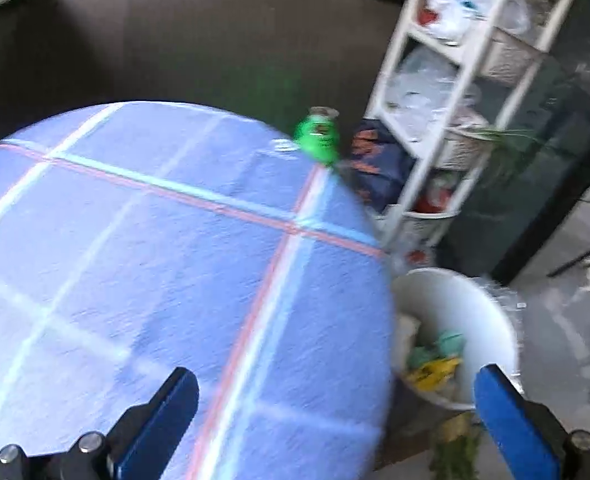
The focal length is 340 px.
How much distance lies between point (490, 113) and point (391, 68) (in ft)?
1.048

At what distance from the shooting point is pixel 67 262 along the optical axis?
23.7 cm

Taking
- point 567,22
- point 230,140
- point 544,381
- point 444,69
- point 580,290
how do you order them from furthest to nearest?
point 580,290 → point 544,381 → point 444,69 → point 567,22 → point 230,140

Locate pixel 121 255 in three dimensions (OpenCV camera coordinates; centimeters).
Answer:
(-14.1, 1.0, 25.1)

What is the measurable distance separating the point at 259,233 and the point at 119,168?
0.178 m

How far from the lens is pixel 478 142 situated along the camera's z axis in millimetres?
775

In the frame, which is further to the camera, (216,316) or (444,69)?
(444,69)

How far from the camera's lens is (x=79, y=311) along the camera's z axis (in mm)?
211

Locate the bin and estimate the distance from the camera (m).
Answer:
[481, 303], 0.414 m

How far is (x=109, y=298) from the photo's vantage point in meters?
0.223

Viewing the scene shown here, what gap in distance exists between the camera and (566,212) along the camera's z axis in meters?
0.654

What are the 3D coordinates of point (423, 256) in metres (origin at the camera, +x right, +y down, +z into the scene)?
(0.410, 0.050, 1.046)

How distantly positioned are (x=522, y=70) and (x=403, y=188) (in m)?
0.482

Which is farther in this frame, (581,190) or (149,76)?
(149,76)

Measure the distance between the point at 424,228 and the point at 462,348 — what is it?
1.985 ft

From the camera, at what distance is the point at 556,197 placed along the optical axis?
2.098 ft

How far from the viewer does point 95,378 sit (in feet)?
0.593

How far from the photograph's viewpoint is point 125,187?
0.306 metres
